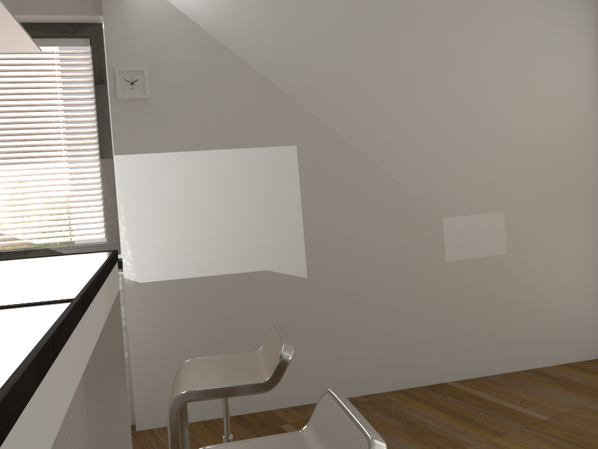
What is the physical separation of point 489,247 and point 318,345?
4.46 feet

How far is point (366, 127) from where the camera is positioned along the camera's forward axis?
12.6 feet

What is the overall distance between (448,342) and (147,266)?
2050mm

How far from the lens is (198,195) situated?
3.63 meters

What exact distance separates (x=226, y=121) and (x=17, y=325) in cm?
247

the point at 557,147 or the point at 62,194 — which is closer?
the point at 62,194

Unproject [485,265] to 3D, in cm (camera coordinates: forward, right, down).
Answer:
(409, 129, 28)

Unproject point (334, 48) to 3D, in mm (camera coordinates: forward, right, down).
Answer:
(3773, 225, -1115)

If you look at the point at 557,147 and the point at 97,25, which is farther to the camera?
the point at 557,147

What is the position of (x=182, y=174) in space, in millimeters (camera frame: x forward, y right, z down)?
(3599, -697, -302)

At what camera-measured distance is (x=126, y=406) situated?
10.0ft

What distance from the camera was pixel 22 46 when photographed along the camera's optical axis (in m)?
2.27

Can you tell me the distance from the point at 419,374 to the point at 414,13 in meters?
2.39

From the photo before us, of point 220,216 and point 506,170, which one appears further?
point 506,170

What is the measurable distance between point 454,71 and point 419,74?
255mm

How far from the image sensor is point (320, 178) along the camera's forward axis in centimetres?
379

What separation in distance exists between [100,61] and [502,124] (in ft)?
8.78

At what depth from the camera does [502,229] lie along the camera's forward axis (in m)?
4.10

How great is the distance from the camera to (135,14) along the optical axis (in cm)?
349

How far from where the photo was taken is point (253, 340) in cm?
374

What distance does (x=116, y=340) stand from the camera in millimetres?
3035
